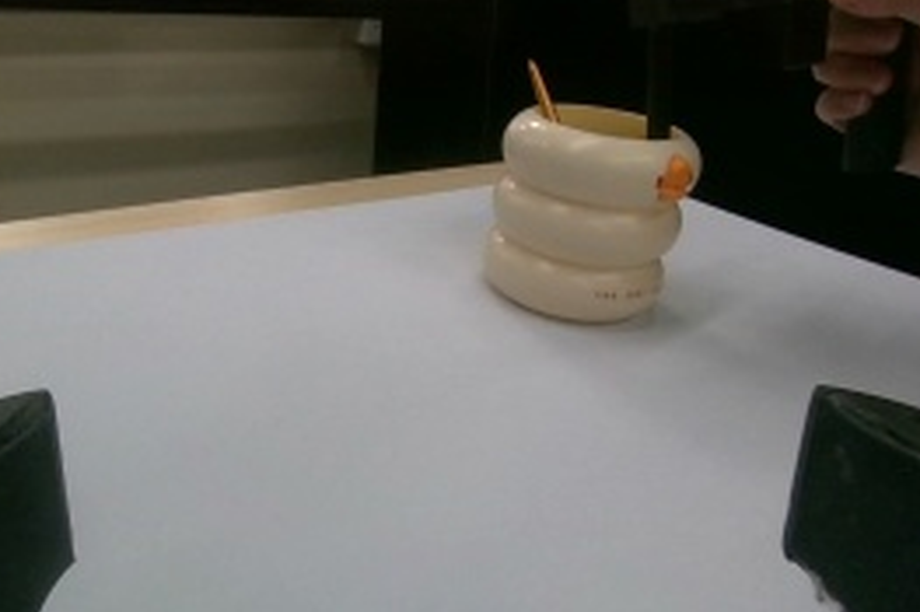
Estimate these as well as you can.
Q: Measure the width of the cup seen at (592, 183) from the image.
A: About 0.097 metres
